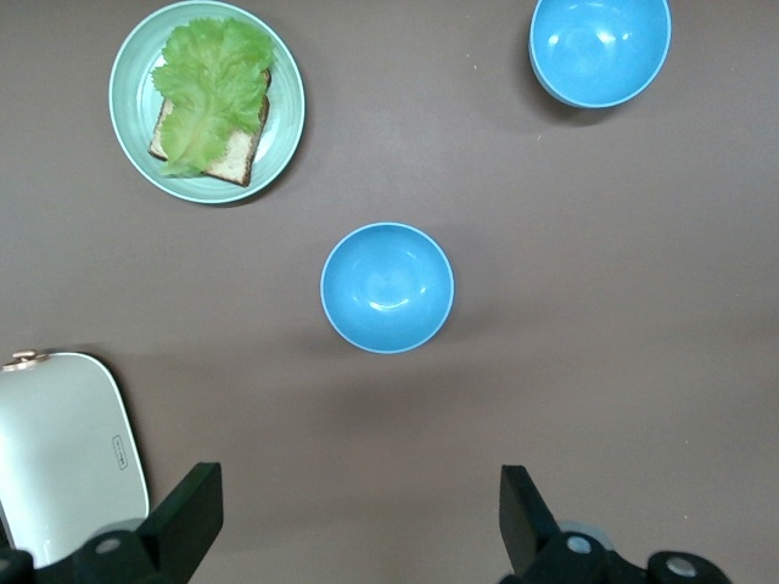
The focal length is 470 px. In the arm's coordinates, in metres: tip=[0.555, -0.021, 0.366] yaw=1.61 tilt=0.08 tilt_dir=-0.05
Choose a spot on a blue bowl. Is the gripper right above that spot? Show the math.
Blue bowl: pixel (387, 280)
Where the gripper would land: (386, 299)
Error right in the image ≈ 0.002 m
Error up in the image ≈ 0.022 m
Image right, in the arm's axes = (cos(yaw), sin(yaw)) = (cos(1.61), sin(1.61)) = (-0.039, 0.999)
Image up, in the arm's axes = (-sin(yaw), cos(yaw)) = (-0.999, -0.039)
Move = error right × image right + error up × image up = 0.002 × (-0.039, 0.999) + 0.022 × (-0.999, -0.039) = (-0.022, 0.001) m
Goal = tip + move = (0.555, -0.021) + (-0.022, 0.001) = (0.533, -0.020) m
Distance to move = √((-0.022)² + 0.001²) = 0.022 m
Lined up (within 0.02 m)? 0.022 ≥ 0.02, so no
